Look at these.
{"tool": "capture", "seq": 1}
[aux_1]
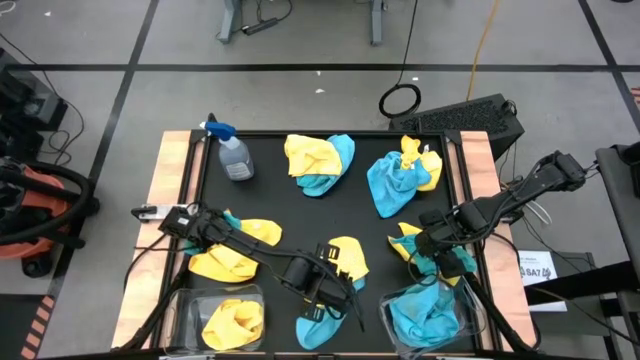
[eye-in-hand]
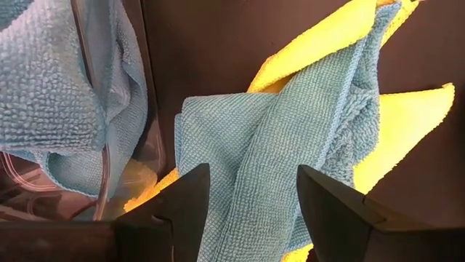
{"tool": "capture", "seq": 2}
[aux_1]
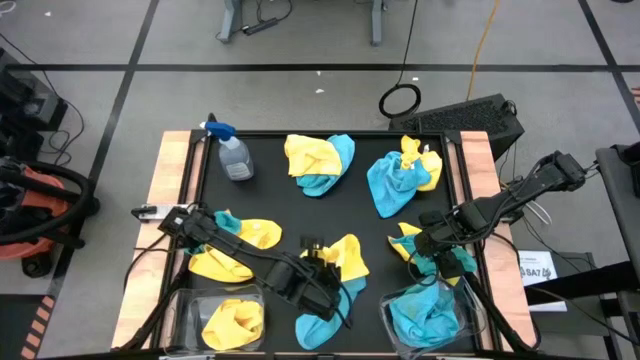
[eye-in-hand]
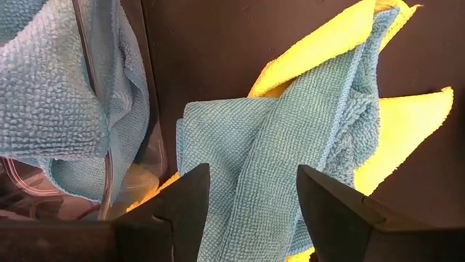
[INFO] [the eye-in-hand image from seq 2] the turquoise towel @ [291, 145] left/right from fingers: right: 2 centimetres
